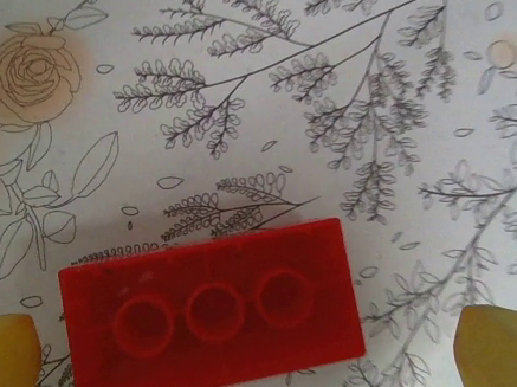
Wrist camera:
grip width for the red lego: 31 millimetres
the red lego longest visible dimension: 63 millimetres
the red lego depth: 103 millimetres
